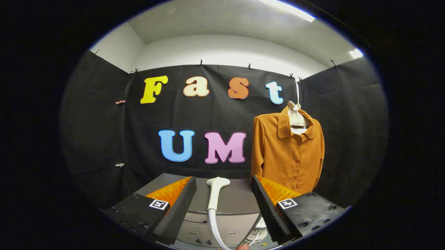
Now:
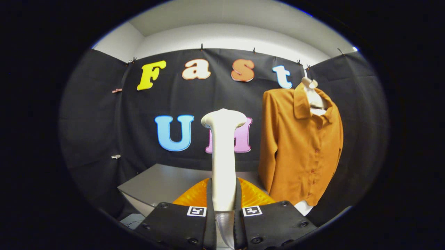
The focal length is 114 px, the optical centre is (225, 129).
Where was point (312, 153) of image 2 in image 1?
[293, 164]
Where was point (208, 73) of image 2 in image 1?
[207, 91]
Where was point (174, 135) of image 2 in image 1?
[177, 147]
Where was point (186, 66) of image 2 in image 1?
[187, 83]
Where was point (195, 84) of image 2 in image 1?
[196, 101]
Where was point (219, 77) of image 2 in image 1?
[217, 95]
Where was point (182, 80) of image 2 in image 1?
[183, 96]
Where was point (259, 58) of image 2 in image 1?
[254, 74]
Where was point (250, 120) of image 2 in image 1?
[244, 135]
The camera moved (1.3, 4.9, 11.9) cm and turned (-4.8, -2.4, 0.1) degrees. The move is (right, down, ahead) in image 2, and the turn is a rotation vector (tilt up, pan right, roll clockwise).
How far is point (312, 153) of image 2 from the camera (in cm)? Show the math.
In image 1: (293, 164)
Lens distortion: too large to triangulate
Estimated depth ~ 33.6 cm
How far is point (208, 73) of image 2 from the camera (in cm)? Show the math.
In image 1: (207, 91)
Lens distortion: too large to triangulate
Estimated depth ~ 83.6 cm
